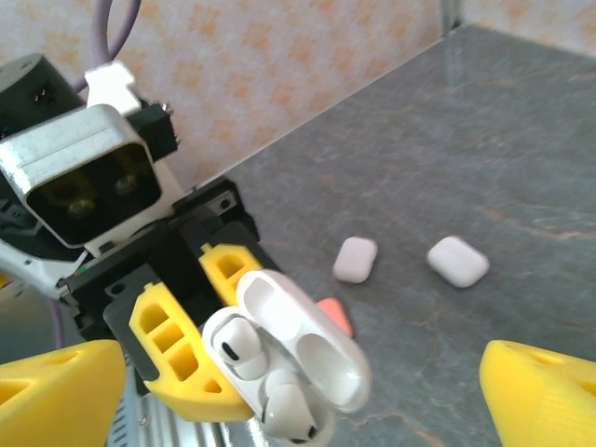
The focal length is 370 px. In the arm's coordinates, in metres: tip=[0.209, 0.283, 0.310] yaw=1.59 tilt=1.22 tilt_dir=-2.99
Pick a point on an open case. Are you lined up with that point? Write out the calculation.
Open case: at (307, 358)
Where the gripper would land if lowered vertically: (339, 398)
Offset right in the picture ≈ -0.009 m
Offset up in the picture ≈ 0.012 m
Picture right, in the arm's axes = (cos(yaw), sin(yaw)) = (cos(1.59), sin(1.59)) = (-0.019, 1.000)
Picture up, in the arm's axes = (-sin(yaw), cos(yaw)) = (-1.000, -0.019)
Move = offset right · picture right + offset up · picture up = -0.009 · (-0.019, 1.000) + 0.012 · (-1.000, -0.019) = (-0.012, -0.009) m
New position = tip + move = (0.209, 0.283) + (-0.012, -0.009) = (0.197, 0.274) m
Length of the move = √((-0.012)² + (-0.009)²) = 0.015 m
Lined up (within 0.02 m)? 0.015 < 0.02, so yes
